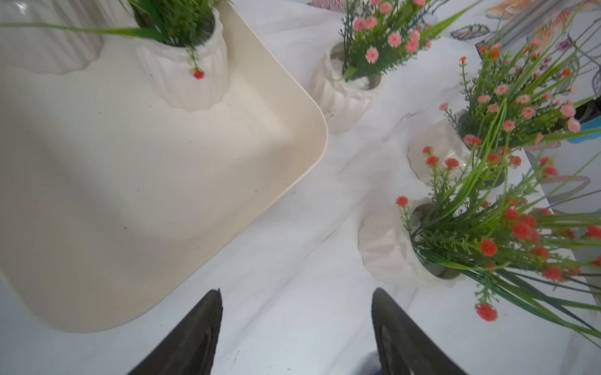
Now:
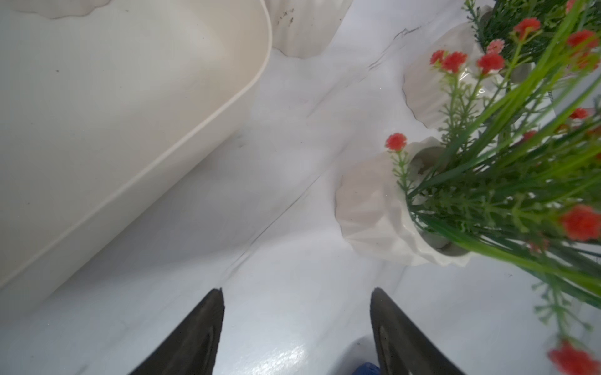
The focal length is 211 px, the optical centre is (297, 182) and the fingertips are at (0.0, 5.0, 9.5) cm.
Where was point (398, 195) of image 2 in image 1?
[405, 234]
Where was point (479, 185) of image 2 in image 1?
[459, 230]
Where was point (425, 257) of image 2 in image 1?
[425, 278]
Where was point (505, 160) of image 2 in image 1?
[475, 214]
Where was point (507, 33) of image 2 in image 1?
[476, 130]
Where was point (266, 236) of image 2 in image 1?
[308, 260]
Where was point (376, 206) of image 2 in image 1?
[389, 241]
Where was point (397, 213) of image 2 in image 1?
[404, 246]
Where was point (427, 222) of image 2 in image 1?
[425, 254]
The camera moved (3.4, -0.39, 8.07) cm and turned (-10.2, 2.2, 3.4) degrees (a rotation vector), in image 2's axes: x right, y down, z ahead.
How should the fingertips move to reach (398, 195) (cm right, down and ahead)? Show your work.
Match in image 1: (405, 234)
Lens distortion: small
Without the rotation = (405, 234) rotated by (10.2, -2.2, -3.4) degrees = (394, 189)
Disparity in y = 189 - 195 = -6 px, too small to triangulate
Depth: about 13.3 cm
Right of the camera = (x - centre x) * depth / focal length = (398 - 297) * 13.3 / 211 = 6.4 cm
Down from the camera = (y - centre y) * depth / focal length = (195 - 182) * 13.3 / 211 = 0.8 cm
From the fingertips = (right, down, depth) - fingertips = (6.4, 0.8, 13.3) - (0.0, 5.0, 9.5) = (6.4, -4.2, 3.8) cm
Is that point where the fingertips would close? no
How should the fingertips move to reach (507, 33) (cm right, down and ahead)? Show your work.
Match in image 1: (476, 130)
Lens distortion: small, but non-square pixels can throw off triangulation
Depth: about 16.3 cm
Right of the camera: about 16.3 cm
Down from the camera: about -10.9 cm
From the fingertips = (right, down, depth) - fingertips = (16.3, -10.9, 16.3) - (0.0, 5.0, 9.5) = (16.3, -15.9, 6.8) cm
Is that point where the fingertips would close? no
